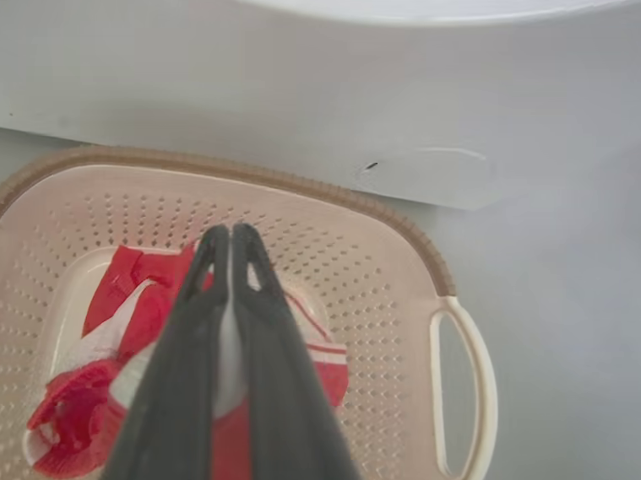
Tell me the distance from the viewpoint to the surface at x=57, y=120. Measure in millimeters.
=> 308 mm
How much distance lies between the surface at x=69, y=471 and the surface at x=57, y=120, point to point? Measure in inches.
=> 10.7 in
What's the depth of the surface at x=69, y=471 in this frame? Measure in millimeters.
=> 274 mm
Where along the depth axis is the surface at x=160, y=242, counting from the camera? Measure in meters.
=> 0.354 m
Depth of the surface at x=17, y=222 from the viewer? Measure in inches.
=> 8.9 in
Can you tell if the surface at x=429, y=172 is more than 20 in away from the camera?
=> No
